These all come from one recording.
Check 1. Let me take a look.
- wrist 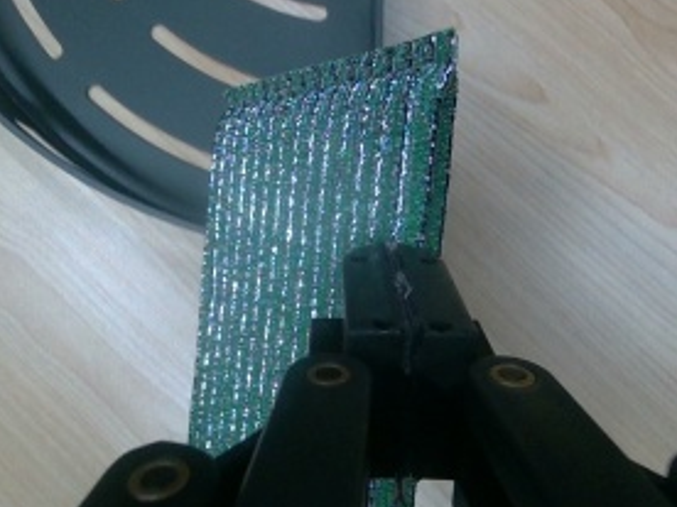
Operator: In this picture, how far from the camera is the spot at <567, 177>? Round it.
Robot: 24 cm
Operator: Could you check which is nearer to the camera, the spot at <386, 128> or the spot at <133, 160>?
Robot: the spot at <386, 128>
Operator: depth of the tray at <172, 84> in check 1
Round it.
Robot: 25 cm
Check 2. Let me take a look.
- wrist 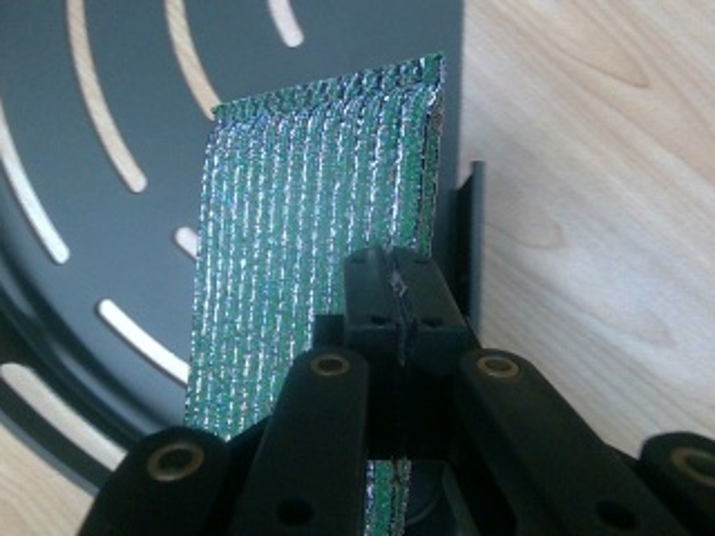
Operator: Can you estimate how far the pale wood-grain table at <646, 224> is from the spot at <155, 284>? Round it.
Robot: 18 cm
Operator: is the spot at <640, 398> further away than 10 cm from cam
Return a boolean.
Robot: true
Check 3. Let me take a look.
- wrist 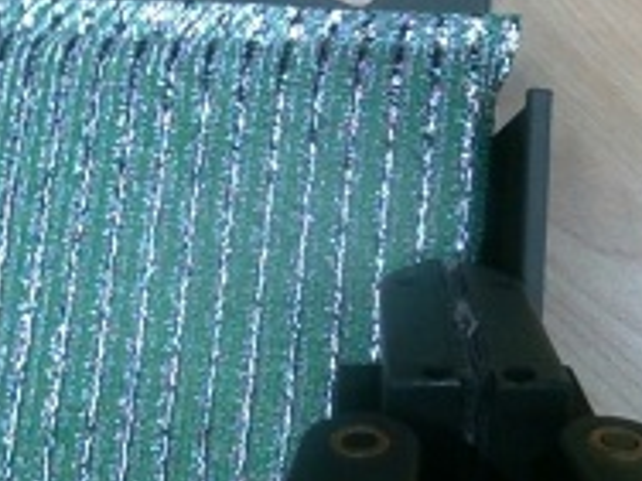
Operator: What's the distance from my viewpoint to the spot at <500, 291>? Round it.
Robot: 10 cm
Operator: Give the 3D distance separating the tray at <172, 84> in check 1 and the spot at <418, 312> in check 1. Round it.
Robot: 20 cm
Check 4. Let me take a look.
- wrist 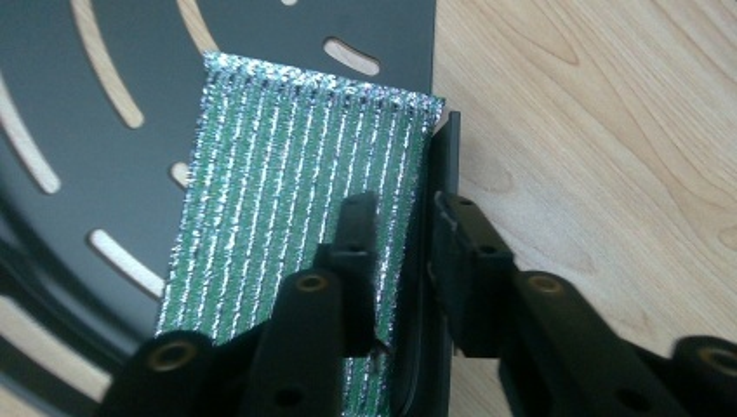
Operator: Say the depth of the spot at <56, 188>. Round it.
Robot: 15 cm
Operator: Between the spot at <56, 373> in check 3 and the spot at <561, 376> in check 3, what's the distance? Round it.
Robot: 7 cm
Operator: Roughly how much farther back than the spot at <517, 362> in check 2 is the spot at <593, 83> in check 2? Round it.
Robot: 10 cm
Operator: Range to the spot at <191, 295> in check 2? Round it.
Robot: 18 cm
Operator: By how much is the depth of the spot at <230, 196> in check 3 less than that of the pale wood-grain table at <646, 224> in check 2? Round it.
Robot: 6 cm
